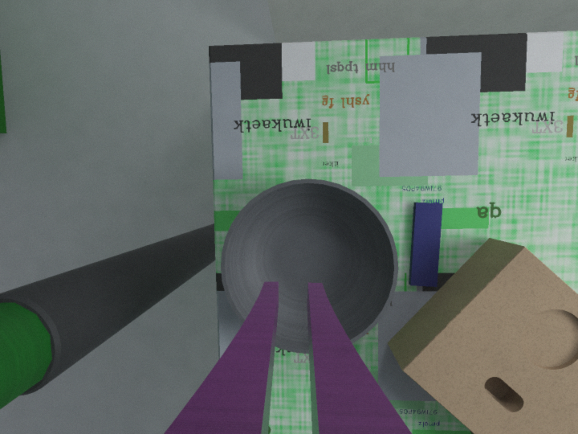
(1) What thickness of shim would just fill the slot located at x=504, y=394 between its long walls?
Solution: around 1.4 cm
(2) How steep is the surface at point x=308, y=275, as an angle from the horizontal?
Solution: around 0 degrees
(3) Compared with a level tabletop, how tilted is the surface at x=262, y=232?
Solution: around 35 degrees
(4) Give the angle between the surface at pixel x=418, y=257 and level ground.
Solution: around 0 degrees
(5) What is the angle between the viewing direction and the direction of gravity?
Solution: around 5 degrees
